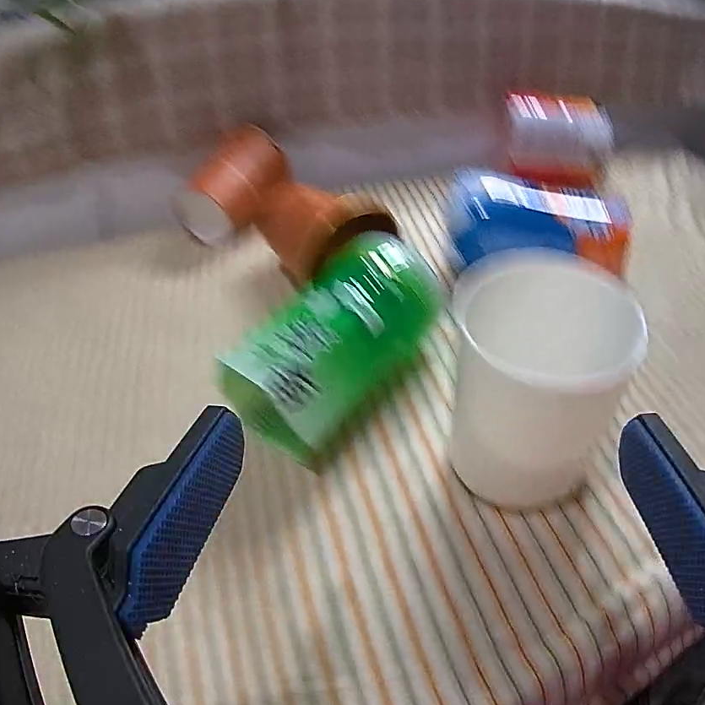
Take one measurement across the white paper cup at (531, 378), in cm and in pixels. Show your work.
Real size ~ 6.1 cm
Edge pixels: (458, 377), (628, 380)
Size in pixels = sqrt((628 - 458)**2 + (380 - 377)**2) = 170 px
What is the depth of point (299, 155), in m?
0.448
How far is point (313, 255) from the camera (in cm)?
30.1
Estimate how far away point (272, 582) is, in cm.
18.4
